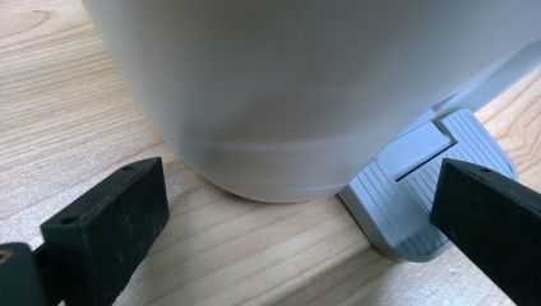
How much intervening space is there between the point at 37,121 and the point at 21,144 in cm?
1.1

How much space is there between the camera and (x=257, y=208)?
0.104m

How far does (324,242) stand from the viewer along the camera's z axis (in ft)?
0.331

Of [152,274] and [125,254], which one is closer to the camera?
[125,254]

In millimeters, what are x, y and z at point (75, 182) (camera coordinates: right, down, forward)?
(-71, 11, 100)

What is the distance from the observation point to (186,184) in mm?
105

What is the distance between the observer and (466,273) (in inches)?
3.99

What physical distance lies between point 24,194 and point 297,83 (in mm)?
106

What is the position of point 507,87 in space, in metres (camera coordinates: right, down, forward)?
(0.094, -0.026, 0.110)

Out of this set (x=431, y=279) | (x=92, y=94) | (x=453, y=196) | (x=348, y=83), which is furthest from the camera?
(x=92, y=94)

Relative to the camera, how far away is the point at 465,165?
0.075m

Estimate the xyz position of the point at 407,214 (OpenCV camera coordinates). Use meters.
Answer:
(0.048, 0.022, 0.097)

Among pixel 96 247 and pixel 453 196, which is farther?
pixel 453 196

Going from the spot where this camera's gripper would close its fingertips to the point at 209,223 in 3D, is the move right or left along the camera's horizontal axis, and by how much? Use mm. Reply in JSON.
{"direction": "left", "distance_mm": 31}

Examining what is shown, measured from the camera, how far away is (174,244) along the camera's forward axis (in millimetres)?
94

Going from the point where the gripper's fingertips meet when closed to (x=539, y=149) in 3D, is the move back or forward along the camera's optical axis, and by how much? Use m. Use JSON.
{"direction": "forward", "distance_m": 0.021}

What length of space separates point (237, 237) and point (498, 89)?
0.117 m

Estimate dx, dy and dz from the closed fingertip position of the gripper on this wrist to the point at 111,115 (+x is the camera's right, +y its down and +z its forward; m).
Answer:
(-0.076, -0.023, 0.002)

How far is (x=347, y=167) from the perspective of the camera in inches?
3.06

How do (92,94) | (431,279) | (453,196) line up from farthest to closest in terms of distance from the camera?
(92,94), (431,279), (453,196)

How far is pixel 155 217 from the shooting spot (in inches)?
3.07

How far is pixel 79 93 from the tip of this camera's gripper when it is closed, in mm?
98

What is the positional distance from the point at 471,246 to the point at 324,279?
45 mm

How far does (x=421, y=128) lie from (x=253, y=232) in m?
0.079

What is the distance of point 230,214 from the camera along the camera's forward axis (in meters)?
0.101

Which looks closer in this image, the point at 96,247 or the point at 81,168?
the point at 96,247
